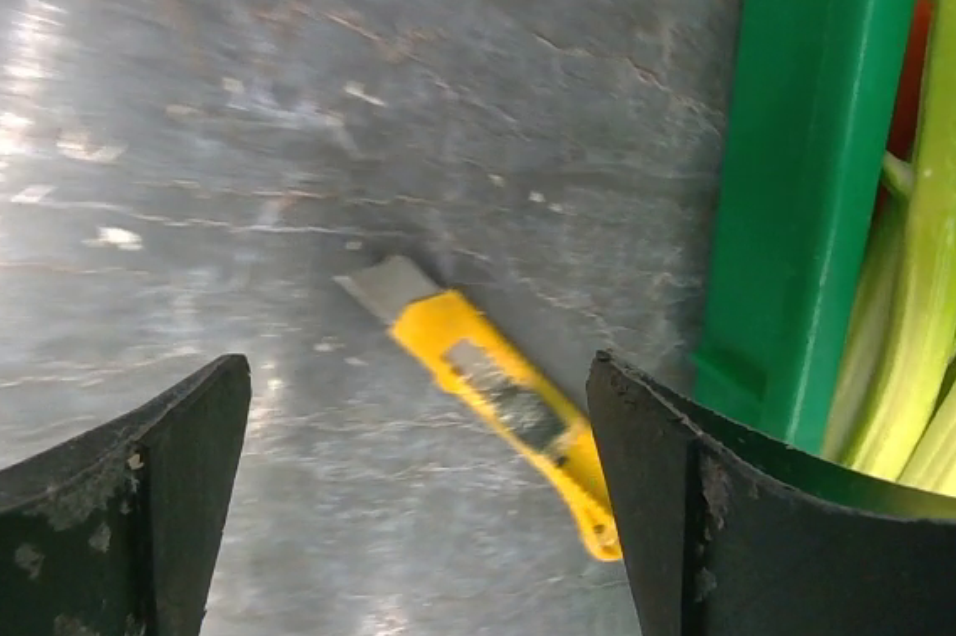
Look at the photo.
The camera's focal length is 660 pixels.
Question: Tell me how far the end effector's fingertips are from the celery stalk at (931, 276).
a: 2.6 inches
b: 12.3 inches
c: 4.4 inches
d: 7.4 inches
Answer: c

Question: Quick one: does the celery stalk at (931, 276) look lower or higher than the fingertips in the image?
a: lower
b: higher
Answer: b

